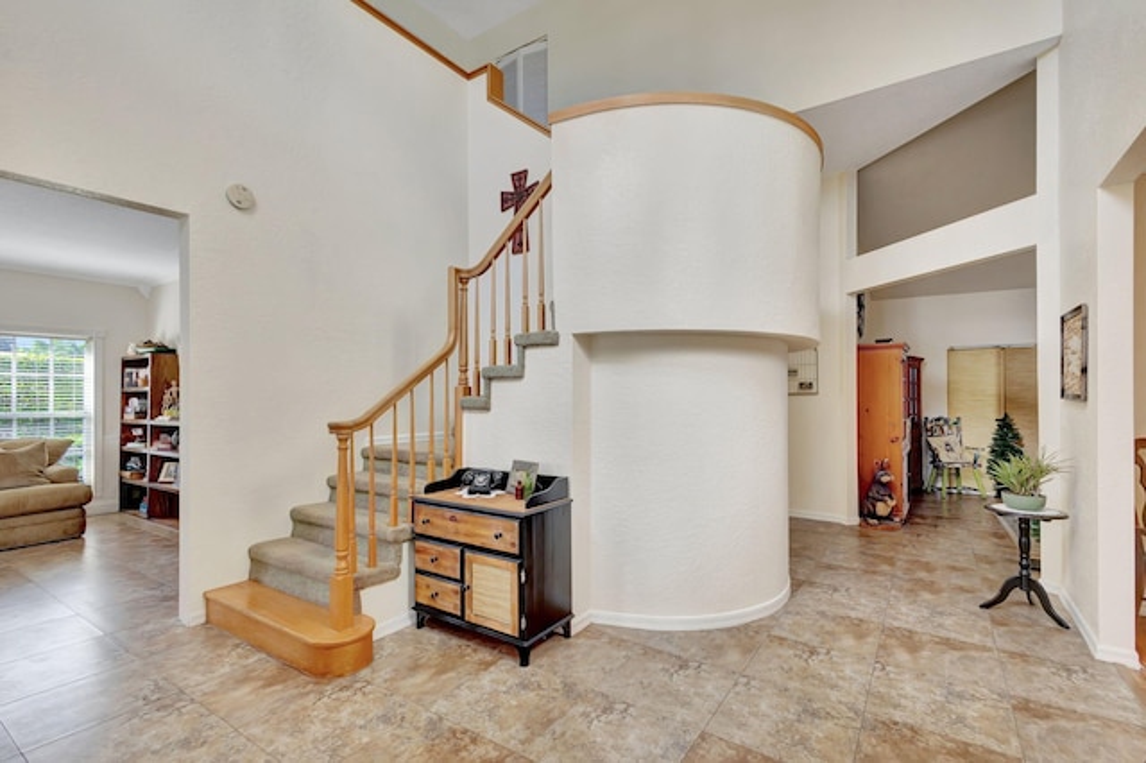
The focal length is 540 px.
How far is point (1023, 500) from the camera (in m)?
3.180
